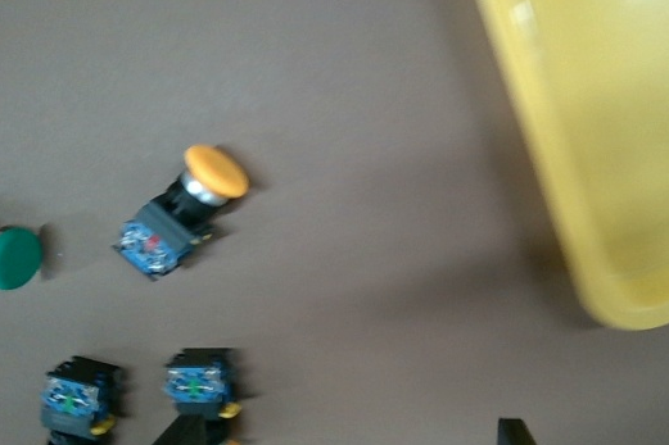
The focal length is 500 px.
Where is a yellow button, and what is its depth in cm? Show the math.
Position in the image: (221, 175)
Edge pixels: (191, 146), (241, 196)
Size in pixels = sqrt((241 - 191)**2 + (196 - 146)**2) = 71 px
True size ~ 4.0 cm
Depth = focal length * true size / size in pixels = 500 * 4.0 / 71 = 28.2 cm
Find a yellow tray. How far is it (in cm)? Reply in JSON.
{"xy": [646, 49], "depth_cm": 28.3}
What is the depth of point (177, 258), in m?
0.296
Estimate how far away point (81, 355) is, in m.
0.341
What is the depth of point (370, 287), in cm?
32.4
